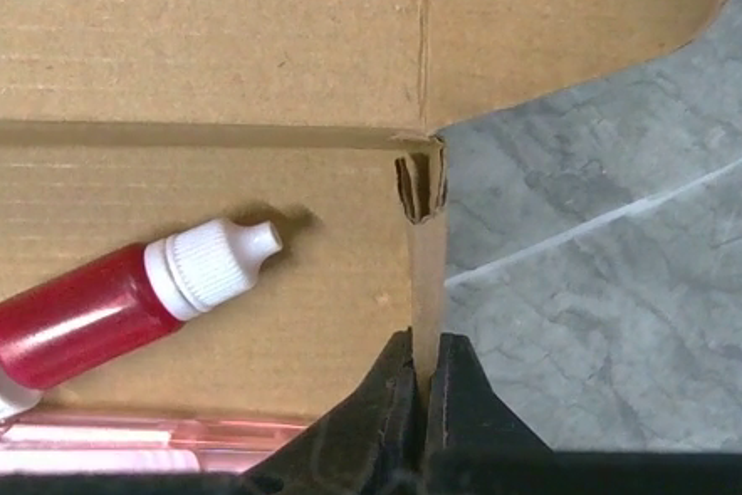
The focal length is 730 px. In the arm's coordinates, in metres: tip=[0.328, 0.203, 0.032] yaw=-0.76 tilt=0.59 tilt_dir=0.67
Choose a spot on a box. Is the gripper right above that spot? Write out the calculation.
Box: pixel (86, 54)
Where the gripper would land: (430, 308)
Gap right in the image ~ -0.050 m
Gap up in the image ~ 0.059 m
Image right, in the arm's axes = (cos(yaw), sin(yaw)) = (cos(-0.76), sin(-0.76)) = (0.725, -0.689)
Image up, in the arm's axes = (-sin(yaw), cos(yaw)) = (0.689, 0.725)
Move = gap right * image right + gap up * image up = -0.050 * (0.725, -0.689) + 0.059 * (0.689, 0.725) = (0.004, 0.077) m
Target = tip + move = (0.328, 0.203) + (0.004, 0.077) = (0.332, 0.280) m
Length of the move = sqrt(0.004**2 + 0.077**2) = 0.077 m
Lined up (within 0.02 m)? 0.077 >= 0.02, so no
